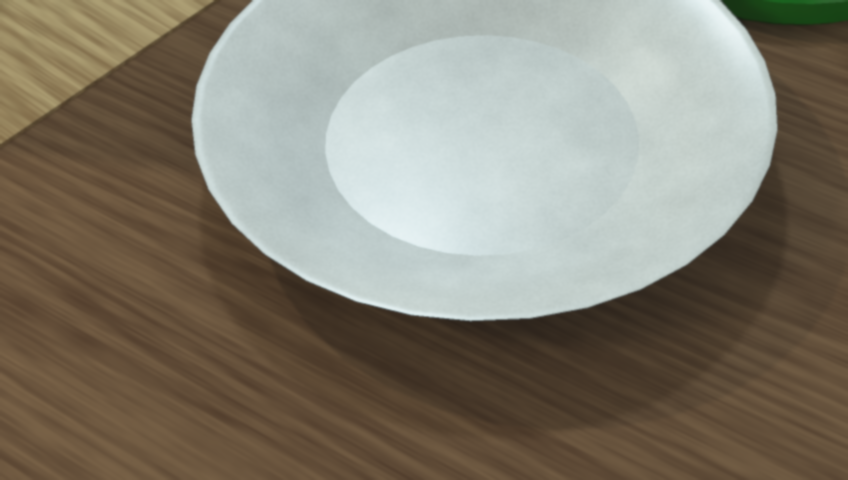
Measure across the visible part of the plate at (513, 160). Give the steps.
Actual size ≈ 15.2 cm
Endpoints: (198, 160), (770, 160)
Apparent size = 770 - 198 = 572 px
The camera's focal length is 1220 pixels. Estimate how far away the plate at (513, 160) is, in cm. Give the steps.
Depth = focal length * actual size / apparent size = 1220 * 15.2 / 572 = 32.4 cm
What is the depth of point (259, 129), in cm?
34.8
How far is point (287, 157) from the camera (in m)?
0.345
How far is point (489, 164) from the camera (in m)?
0.348
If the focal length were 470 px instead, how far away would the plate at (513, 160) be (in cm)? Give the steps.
Depth = focal length * actual size / apparent size = 470 * 15.2 / 572 = 12.5 cm
